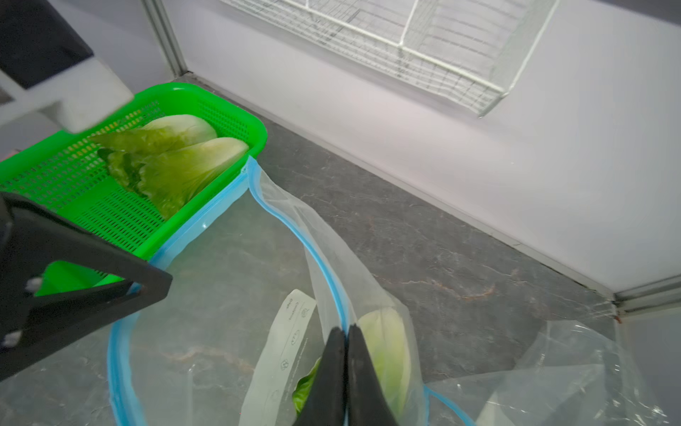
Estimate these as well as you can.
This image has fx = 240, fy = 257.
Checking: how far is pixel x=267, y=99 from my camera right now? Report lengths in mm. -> around 609 millimeters
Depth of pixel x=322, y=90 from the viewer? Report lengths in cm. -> around 51.4 centimeters
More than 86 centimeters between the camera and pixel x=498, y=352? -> no
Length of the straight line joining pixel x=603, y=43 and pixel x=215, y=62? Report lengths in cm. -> around 74.2 centimeters
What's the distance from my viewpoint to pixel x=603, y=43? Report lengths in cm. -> around 28.2 centimeters
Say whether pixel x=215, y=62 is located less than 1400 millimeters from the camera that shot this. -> yes
